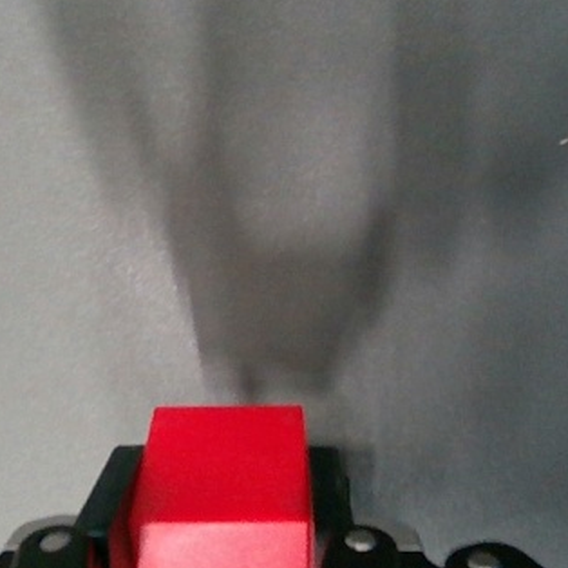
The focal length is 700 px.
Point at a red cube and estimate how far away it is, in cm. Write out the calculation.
Position in the image: (221, 511)
Endpoints: (131, 523), (312, 523)
Size in pixels = 312 - 131 = 181 px
Physical size ~ 3.3 cm
Distance = focal length * physical size / size in pixels = 700 * 3.3 / 181 = 12.8 cm
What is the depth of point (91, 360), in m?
0.192
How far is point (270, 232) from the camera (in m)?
0.169
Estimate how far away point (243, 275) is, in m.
0.175
